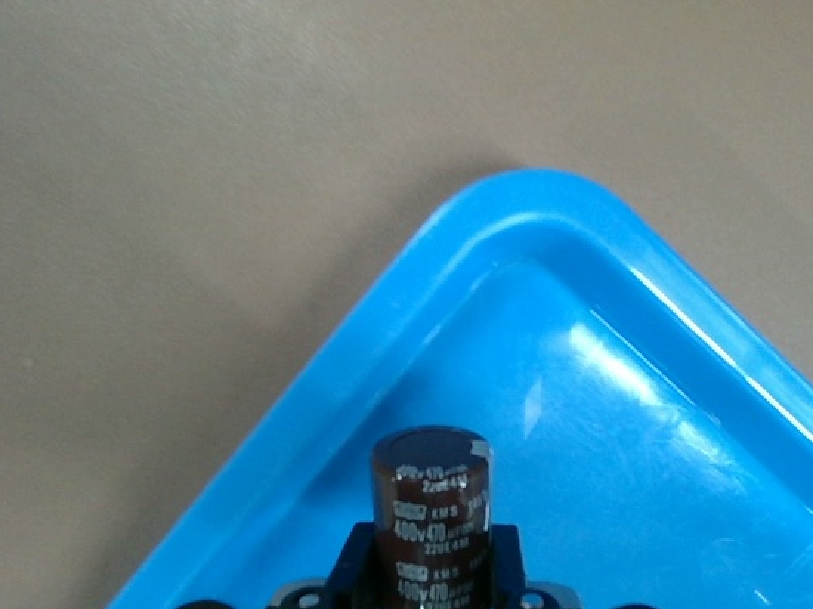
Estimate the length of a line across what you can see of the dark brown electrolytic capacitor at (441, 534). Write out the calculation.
Real span: about 2.7 cm
Edge pixels: (376, 534), (490, 534)
Span in the image = 490 - 376 = 114 px
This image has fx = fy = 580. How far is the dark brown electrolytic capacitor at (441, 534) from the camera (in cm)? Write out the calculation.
Distance = focal length * real span / span in the image = 580 * 2.7 / 114 = 13.7 cm
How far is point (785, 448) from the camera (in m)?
0.176
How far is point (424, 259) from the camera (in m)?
0.148
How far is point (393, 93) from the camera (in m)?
0.170
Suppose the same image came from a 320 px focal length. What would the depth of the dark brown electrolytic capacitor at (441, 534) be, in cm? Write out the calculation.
Distance = focal length * real span / span in the image = 320 * 2.7 / 114 = 7.6 cm
